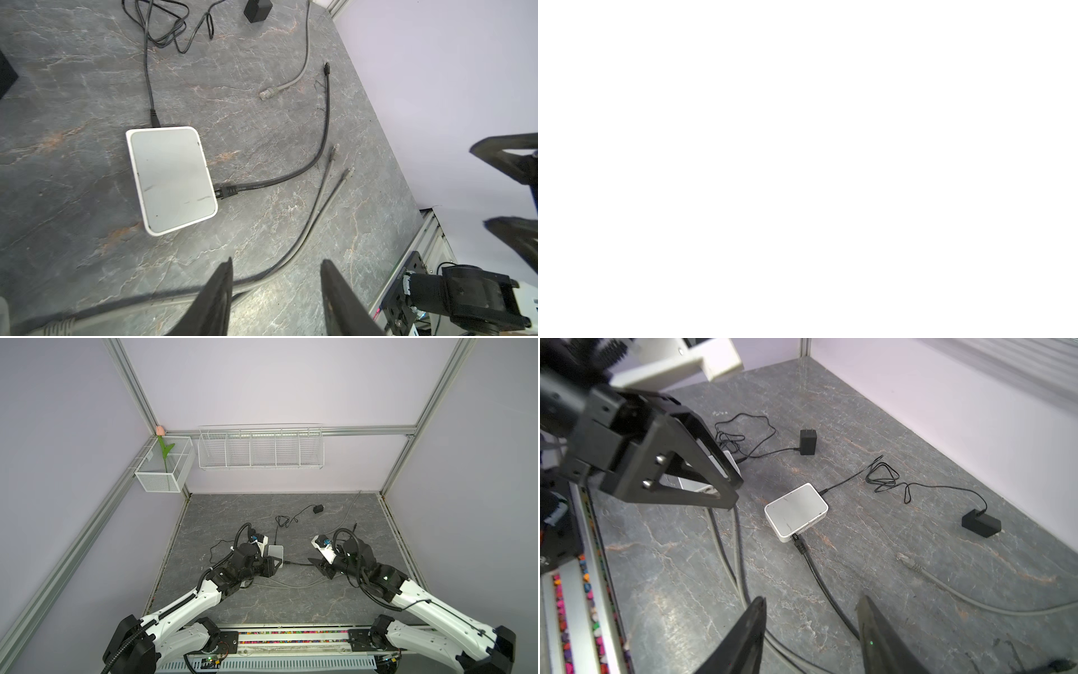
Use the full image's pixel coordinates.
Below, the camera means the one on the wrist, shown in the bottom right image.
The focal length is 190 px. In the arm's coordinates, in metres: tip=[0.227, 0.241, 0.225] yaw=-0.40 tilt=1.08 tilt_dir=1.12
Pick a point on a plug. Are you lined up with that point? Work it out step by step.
Plug: at (798, 543)
Spot straight below the gripper: (795, 628)
Gap right in the picture ≈ 0.000 m
Gap up in the picture ≈ 0.114 m
Picture right, in the arm's axes = (cos(yaw), sin(yaw)) = (cos(-0.40), sin(-0.40)) = (0.921, -0.389)
Picture up, in the arm's axes = (-sin(yaw), cos(yaw)) = (0.389, 0.921)
Move = gap right × picture right + gap up × picture up = 0.000 × (0.921, -0.389) + 0.114 × (0.389, 0.921) = (0.044, 0.105) m
Goal = tip + move = (0.227, 0.241) + (0.044, 0.105) = (0.271, 0.346) m
Length of the move = √(0.044² + 0.105²) = 0.114 m
Lined up (within 0.02 m)? 0.114 ≥ 0.02, so no
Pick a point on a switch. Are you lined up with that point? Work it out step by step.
Switch: at (795, 509)
Spot straight below the gripper: (795, 628)
Gap right in the picture ≈ -0.008 m
Gap up in the picture ≈ 0.170 m
Picture right, in the arm's axes = (cos(yaw), sin(yaw)) = (cos(-0.40), sin(-0.40)) = (0.921, -0.389)
Picture up, in the arm's axes = (-sin(yaw), cos(yaw)) = (0.389, 0.921)
Move = gap right × picture right + gap up × picture up = -0.008 × (0.921, -0.389) + 0.170 × (0.389, 0.921) = (0.059, 0.160) m
Goal = tip + move = (0.227, 0.241) + (0.059, 0.160) = (0.286, 0.401) m
Length of the move = √(0.059² + 0.160²) = 0.171 m
Lined up (within 0.02 m)? 0.171 ≥ 0.02, so no
